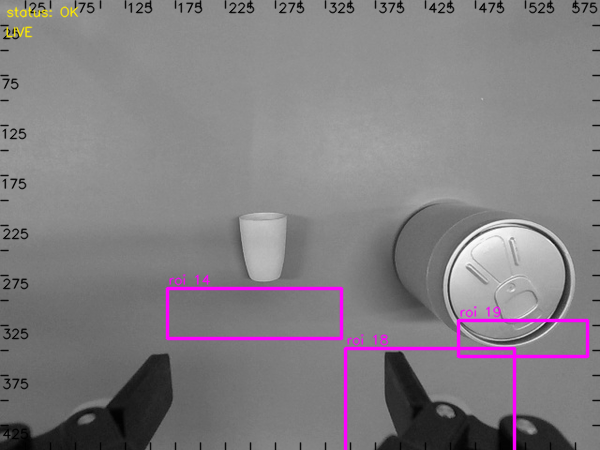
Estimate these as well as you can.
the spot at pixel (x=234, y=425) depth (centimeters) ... 69.0
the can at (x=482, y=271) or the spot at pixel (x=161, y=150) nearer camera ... can at (x=482, y=271)
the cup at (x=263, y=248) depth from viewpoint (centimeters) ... 57.5
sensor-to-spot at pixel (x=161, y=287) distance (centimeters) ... 65.5
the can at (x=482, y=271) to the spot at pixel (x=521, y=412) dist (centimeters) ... 43.0
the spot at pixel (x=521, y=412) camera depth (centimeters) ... 68.8
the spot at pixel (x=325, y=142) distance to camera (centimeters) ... 62.5
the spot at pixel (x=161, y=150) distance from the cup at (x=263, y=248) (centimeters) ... 25.2
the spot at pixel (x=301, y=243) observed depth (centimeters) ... 64.7
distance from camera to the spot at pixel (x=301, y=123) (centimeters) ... 62.1
